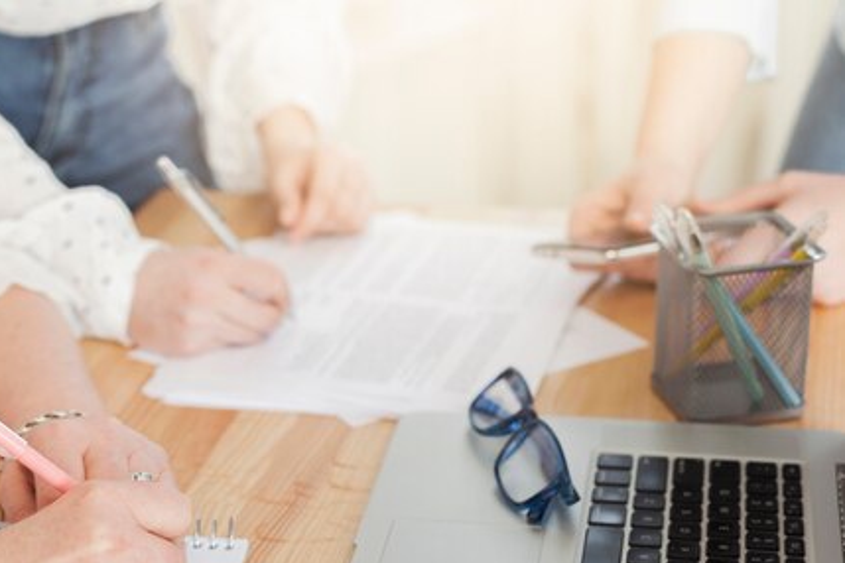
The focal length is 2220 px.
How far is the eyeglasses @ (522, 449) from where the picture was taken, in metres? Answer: 1.37 m
